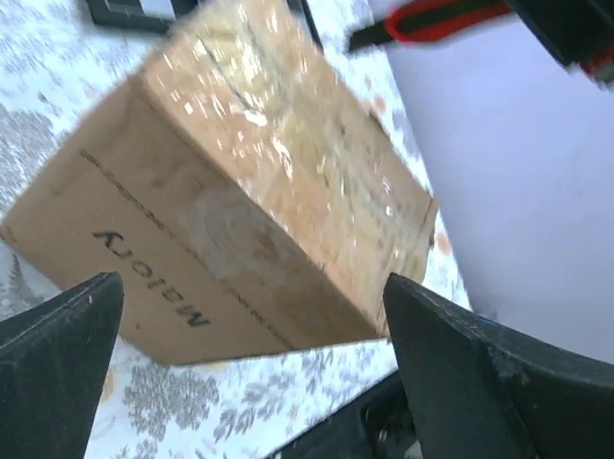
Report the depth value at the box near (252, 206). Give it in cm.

17.9 centimetres.

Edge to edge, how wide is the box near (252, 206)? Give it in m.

0.155 metres.

